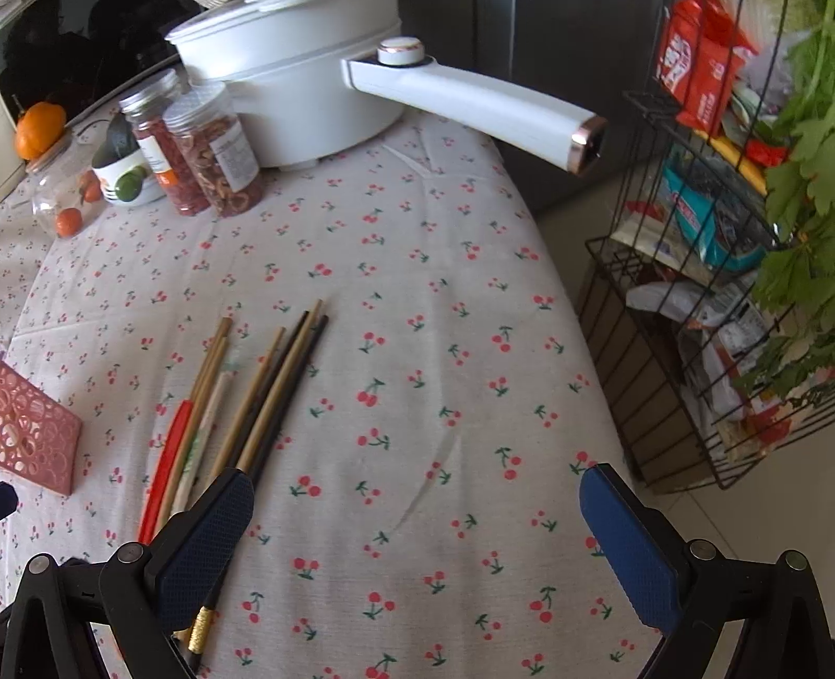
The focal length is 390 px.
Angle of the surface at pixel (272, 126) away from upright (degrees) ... 5°
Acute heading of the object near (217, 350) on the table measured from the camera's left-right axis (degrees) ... 81°
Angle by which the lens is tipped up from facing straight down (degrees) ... 32°
